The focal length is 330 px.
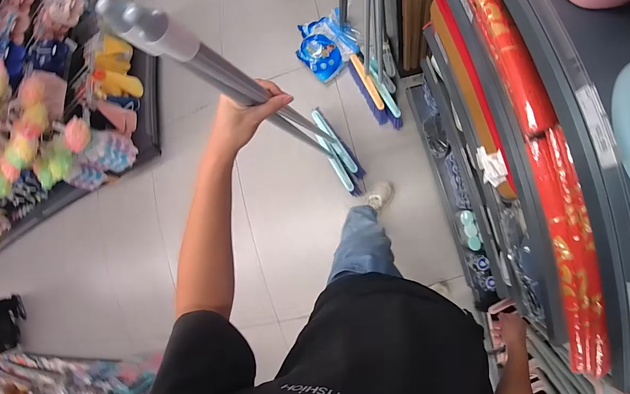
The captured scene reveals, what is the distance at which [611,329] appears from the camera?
28.6cm

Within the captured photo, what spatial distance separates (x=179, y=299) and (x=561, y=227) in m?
0.59

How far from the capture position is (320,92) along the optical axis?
5.319 feet

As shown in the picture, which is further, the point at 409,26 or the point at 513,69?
the point at 409,26

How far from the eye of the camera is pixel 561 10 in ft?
0.98

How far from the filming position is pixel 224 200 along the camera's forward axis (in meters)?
0.46

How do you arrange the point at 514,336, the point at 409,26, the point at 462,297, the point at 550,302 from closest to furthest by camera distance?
the point at 550,302, the point at 514,336, the point at 409,26, the point at 462,297

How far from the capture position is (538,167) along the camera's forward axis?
45.3cm

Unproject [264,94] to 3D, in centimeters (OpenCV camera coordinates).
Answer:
(-7.3, -13.8, 43.7)

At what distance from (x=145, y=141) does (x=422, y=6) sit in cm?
160.8

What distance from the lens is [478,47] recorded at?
21.05 inches

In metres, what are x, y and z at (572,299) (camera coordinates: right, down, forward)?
(0.424, 0.184, 0.413)

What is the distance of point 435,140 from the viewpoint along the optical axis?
4.038 feet

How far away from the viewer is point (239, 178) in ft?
5.65

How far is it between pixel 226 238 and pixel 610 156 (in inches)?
20.17

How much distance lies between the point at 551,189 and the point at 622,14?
0.32 meters

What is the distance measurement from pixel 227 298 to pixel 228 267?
0.04 metres

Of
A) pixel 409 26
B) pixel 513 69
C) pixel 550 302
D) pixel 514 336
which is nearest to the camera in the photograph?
pixel 513 69

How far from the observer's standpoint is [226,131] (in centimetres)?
43.0

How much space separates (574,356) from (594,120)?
0.46 meters

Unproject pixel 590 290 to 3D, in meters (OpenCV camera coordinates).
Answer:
(0.425, 0.158, 0.371)
